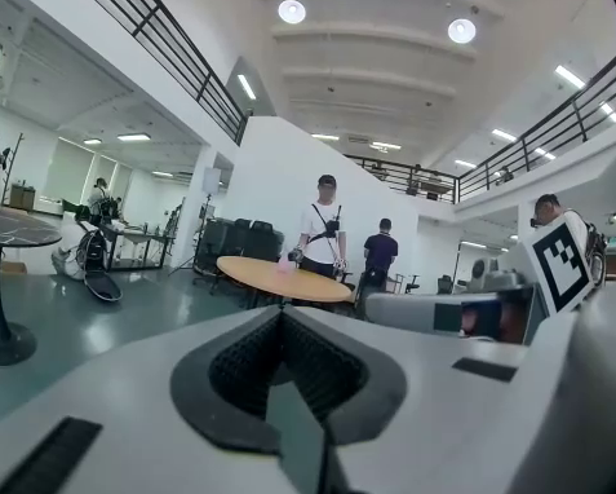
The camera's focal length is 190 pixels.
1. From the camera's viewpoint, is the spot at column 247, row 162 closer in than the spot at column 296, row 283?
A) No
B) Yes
A
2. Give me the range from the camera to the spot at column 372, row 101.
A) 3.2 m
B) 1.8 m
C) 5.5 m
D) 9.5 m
C
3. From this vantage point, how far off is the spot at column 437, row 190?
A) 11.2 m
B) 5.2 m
B
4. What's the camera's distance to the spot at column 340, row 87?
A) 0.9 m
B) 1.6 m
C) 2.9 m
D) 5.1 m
D
